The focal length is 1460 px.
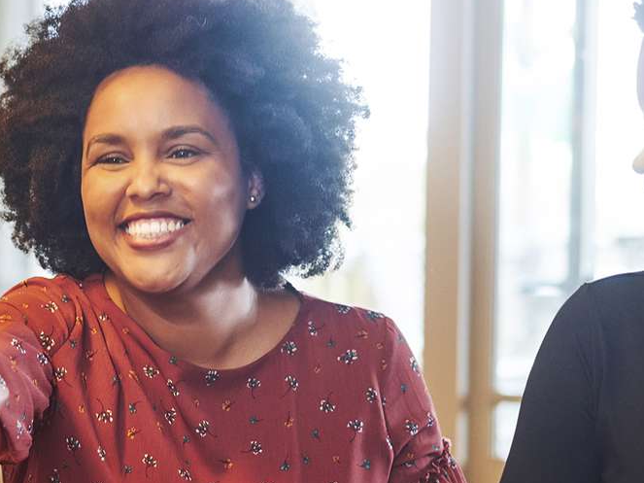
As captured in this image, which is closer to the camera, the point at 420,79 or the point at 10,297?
the point at 10,297

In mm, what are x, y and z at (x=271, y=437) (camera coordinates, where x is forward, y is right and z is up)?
(1874, -64, -252)

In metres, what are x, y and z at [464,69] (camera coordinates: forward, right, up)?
(3.10, 0.29, 0.36)

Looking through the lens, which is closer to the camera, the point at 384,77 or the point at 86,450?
the point at 86,450

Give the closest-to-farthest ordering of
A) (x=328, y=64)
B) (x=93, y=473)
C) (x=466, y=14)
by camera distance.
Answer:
1. (x=93, y=473)
2. (x=328, y=64)
3. (x=466, y=14)

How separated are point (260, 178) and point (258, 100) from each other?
0.39 ft

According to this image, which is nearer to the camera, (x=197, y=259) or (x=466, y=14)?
(x=197, y=259)

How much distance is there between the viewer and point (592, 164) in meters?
3.11

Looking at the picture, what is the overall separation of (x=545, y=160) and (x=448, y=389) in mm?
521

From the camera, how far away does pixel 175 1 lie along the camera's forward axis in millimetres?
2050

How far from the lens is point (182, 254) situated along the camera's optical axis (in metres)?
1.91

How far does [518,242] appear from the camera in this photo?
10.4 feet

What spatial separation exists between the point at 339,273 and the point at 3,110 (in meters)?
1.38

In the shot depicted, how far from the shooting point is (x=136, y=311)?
197 cm

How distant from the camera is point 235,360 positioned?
195 cm

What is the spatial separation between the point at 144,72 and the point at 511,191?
133 cm

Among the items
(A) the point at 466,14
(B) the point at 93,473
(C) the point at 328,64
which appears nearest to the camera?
(B) the point at 93,473

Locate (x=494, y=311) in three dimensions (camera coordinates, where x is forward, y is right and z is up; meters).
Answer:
(3.12, 0.36, -0.15)

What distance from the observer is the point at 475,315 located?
10.3 feet

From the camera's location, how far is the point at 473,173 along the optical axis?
3137 millimetres

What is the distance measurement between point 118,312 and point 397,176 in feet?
4.85

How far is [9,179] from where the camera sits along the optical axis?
7.19ft

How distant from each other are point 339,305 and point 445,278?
1033mm
